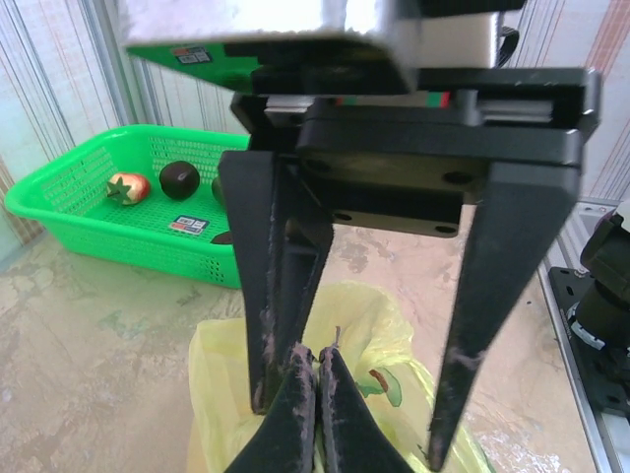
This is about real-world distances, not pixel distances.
Straight-line distance, point (82, 112) to point (516, 168): seven hundred forty-seven millimetres.
Point (548, 217) appears at a camera distance of eighty-three millimetres.
The direct distance between point (508, 17) and point (613, 30) works out to one hundred thirty-eight millimetres.
Between point (541, 358) and point (613, 30), the object deeper in the scene is point (613, 30).
In this image, the depth of point (18, 236) is roughly five hundred seventy-four millimetres.
The scene depth at point (508, 17) is five hundred thirty-two millimetres.
The camera's distance to point (516, 168) comes out to eighty-six millimetres.
Point (82, 112) has a depth from the camera of six hundred fifty-six millimetres.
